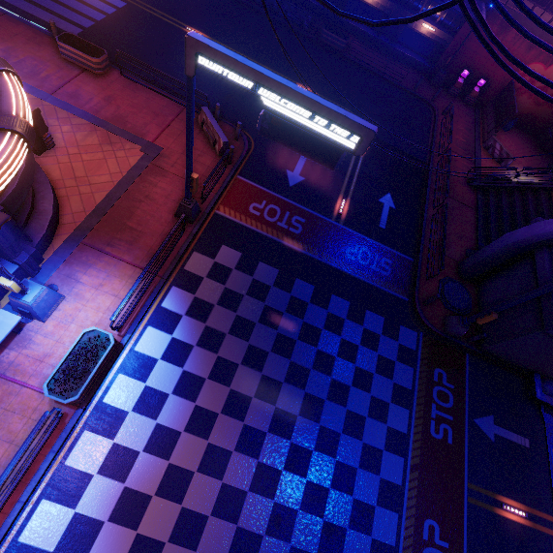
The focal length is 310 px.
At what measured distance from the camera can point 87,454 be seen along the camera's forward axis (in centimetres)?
956

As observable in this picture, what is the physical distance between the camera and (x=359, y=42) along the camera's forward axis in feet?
77.1

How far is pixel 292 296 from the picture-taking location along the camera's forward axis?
1373 centimetres

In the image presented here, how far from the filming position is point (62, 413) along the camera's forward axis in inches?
382

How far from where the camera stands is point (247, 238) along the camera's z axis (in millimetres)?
14474

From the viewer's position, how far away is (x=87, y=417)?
9965 millimetres

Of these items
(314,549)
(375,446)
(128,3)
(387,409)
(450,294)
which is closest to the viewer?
(314,549)

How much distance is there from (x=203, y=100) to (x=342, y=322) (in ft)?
43.7

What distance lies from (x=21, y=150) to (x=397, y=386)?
15.0m

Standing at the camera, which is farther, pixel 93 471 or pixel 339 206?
pixel 339 206

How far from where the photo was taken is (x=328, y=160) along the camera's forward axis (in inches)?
361

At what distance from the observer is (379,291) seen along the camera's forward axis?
49.5ft

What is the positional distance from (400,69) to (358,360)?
25.4 meters

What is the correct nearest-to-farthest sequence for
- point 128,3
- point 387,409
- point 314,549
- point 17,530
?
1. point 17,530
2. point 314,549
3. point 387,409
4. point 128,3

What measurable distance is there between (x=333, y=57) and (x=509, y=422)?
26495 mm

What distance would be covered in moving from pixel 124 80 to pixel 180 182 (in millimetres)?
7109

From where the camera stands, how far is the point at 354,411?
39.9ft

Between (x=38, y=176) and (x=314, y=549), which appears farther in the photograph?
(x=38, y=176)

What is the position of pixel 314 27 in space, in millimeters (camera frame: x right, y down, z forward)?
(3078, -19937, 24819)

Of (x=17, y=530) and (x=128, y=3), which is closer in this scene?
(x=17, y=530)

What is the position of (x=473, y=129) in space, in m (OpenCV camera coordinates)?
(15.95, -11.91, 24.50)

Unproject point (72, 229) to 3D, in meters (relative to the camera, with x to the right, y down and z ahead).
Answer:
(-7.89, -1.84, 12.36)

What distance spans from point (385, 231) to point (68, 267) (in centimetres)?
1488
